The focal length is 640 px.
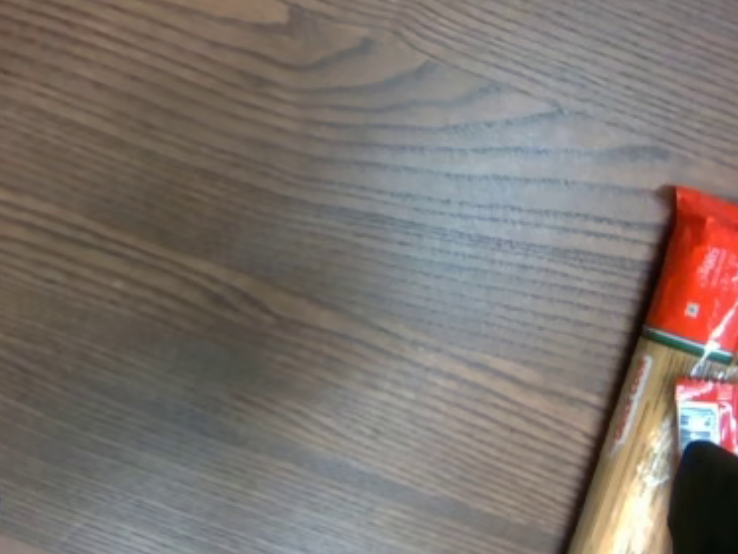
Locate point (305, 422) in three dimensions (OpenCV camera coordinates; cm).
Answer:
(-3.1, 6.9, 30.9)

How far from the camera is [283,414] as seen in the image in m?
0.308

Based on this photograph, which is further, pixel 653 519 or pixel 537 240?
pixel 537 240

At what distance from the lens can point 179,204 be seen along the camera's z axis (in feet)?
0.959

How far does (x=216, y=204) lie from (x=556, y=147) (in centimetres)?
16.0

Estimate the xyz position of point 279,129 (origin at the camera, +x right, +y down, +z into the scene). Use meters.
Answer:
(-0.041, -0.068, 0.291)

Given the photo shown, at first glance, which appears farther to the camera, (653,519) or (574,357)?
(574,357)

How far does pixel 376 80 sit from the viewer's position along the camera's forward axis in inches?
11.49

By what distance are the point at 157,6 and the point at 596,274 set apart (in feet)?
0.781

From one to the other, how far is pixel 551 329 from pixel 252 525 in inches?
6.78

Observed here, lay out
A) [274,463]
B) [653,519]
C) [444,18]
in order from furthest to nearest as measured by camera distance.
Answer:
[274,463] → [444,18] → [653,519]

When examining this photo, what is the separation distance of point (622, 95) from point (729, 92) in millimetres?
50

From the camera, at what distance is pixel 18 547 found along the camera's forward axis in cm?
30.7

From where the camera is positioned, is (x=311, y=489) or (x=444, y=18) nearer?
(x=444, y=18)

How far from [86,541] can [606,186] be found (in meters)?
0.302

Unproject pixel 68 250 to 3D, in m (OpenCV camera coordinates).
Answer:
(-0.141, -0.012, 0.291)

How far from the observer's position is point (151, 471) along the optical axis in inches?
12.09

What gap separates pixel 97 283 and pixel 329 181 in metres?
0.119

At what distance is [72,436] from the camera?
302mm

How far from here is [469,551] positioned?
1.061 feet

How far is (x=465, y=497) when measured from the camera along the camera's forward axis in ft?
1.049

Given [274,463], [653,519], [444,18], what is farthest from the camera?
[274,463]

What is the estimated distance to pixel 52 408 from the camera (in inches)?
11.80
